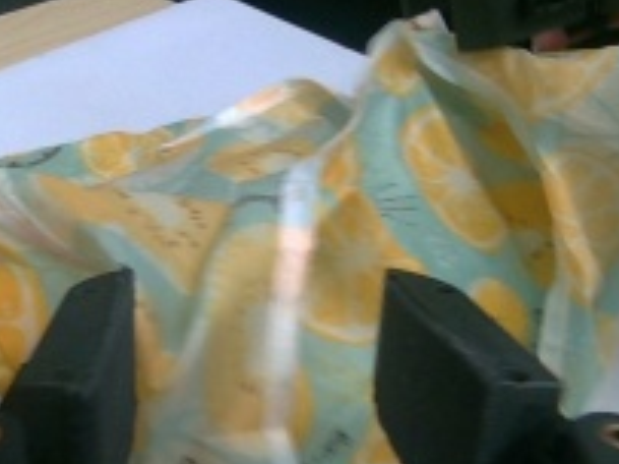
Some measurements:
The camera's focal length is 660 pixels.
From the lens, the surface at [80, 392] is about 3 in away.
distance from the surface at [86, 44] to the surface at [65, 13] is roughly 3 in
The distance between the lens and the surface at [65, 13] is 20 in.
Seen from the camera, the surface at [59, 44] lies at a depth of 18 in.
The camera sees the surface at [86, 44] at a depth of 17 in.
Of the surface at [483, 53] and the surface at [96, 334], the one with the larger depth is the surface at [483, 53].
